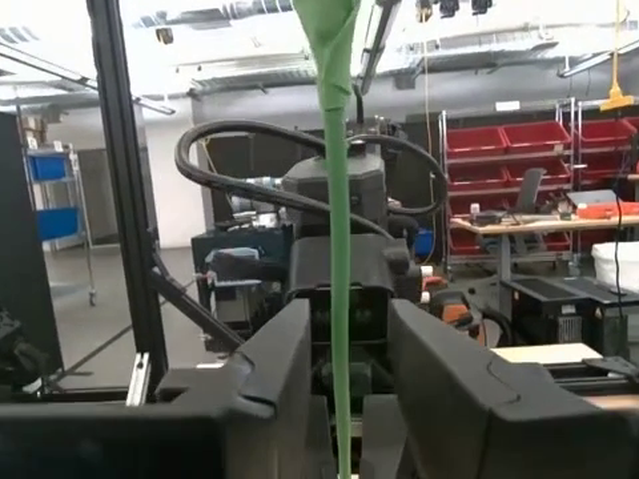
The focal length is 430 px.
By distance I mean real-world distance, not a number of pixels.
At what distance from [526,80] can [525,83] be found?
0.030 m

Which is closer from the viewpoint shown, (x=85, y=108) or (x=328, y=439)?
(x=328, y=439)

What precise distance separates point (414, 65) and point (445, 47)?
340 mm

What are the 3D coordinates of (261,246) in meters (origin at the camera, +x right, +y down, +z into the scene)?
(-0.351, 0.044, 2.600)

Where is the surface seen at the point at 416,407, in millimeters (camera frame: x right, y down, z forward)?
(19, 34, 86)

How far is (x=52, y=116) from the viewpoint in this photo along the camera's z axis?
4.438 meters

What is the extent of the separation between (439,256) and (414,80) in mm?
1922

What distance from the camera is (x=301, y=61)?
15.247ft

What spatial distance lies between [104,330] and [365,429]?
376.2 cm

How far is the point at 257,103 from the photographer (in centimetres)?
488.8

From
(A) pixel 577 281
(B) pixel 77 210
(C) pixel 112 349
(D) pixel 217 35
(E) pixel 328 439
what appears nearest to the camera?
(E) pixel 328 439

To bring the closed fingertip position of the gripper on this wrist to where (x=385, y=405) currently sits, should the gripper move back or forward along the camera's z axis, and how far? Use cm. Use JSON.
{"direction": "forward", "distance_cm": 7.0}

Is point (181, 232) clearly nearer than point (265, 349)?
No

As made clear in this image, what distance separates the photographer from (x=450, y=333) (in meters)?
0.085

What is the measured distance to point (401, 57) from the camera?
173.38 inches

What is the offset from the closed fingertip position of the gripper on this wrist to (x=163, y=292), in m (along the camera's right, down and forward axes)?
(-0.239, 0.059, 0.520)

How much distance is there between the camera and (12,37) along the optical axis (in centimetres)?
371.1

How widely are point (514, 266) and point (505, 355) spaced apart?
120.34 inches

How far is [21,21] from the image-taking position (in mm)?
3588

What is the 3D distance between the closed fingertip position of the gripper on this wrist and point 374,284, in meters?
0.075

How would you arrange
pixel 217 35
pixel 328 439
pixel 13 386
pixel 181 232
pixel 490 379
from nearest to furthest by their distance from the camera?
1. pixel 490 379
2. pixel 328 439
3. pixel 13 386
4. pixel 217 35
5. pixel 181 232

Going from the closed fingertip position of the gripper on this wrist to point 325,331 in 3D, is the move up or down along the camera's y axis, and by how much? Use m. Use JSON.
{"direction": "down", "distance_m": 0.023}

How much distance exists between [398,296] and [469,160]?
13.473ft

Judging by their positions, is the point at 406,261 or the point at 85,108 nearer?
the point at 406,261

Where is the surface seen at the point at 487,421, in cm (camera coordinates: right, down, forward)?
(2.3, 2.5, 6.0)

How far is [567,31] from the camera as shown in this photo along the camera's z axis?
427.0 cm

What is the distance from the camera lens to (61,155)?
3.710 metres
